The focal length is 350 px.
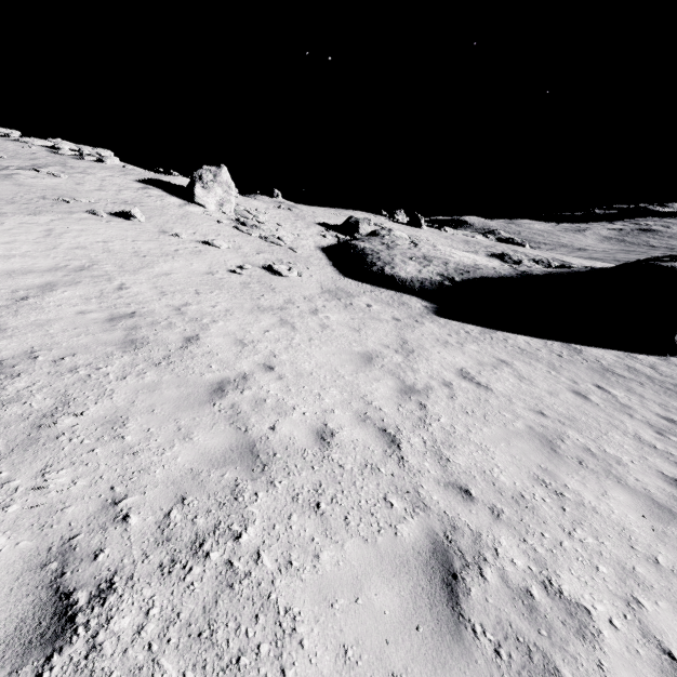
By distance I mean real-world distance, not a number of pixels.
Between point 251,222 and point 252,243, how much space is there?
4263 millimetres

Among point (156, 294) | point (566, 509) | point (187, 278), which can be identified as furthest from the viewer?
point (187, 278)

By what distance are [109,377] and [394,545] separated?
4911 mm

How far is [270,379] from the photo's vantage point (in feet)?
21.4

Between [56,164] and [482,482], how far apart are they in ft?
106

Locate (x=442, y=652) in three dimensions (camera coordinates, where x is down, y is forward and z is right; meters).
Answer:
(2.39, 2.62, 0.79)

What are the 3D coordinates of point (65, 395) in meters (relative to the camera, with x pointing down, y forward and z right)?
(0.81, 4.89, -3.88)

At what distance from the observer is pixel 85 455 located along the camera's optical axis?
389 cm

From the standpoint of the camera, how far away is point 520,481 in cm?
495

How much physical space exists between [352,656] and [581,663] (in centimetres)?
186

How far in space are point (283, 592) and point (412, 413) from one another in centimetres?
403

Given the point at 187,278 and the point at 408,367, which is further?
the point at 187,278

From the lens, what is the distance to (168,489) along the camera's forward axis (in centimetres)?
364

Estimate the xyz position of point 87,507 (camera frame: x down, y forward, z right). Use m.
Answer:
(1.62, 3.28, -2.40)

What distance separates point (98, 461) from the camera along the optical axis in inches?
151

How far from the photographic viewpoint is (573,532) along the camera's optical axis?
4151mm

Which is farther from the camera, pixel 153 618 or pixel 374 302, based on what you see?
pixel 374 302

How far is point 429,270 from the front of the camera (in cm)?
2081

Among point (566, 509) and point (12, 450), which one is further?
point (566, 509)

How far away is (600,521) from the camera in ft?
14.6

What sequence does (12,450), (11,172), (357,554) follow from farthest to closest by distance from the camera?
(11,172) → (12,450) → (357,554)

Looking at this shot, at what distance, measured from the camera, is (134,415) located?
4.71 meters

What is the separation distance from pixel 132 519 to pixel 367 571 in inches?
88.5
